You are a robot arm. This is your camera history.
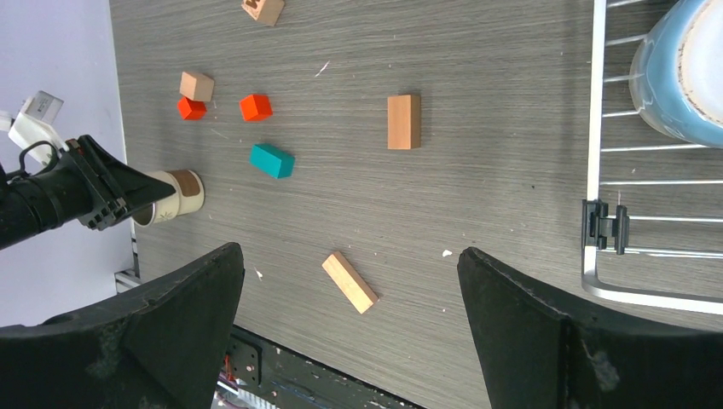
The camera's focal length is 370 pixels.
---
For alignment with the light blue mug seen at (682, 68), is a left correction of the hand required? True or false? false
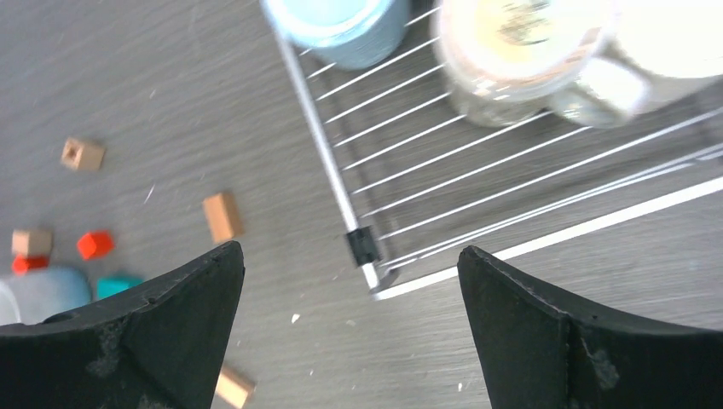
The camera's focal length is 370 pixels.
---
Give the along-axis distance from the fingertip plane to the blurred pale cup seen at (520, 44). approx. 10.4 cm
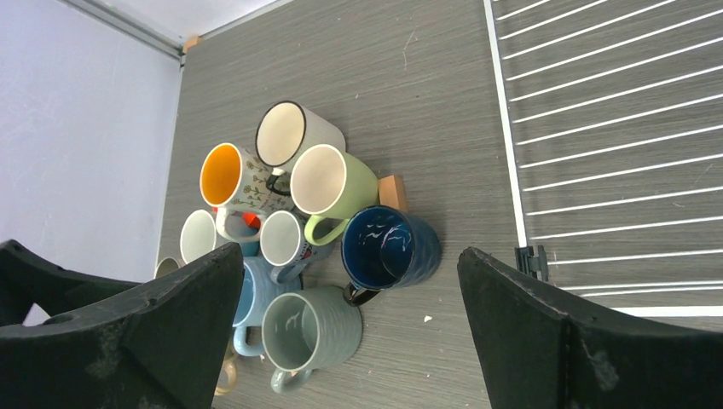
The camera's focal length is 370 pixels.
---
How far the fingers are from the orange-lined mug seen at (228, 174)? approx. 40.7 cm
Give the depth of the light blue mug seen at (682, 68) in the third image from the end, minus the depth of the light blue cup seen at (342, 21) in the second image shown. -8.7 cm
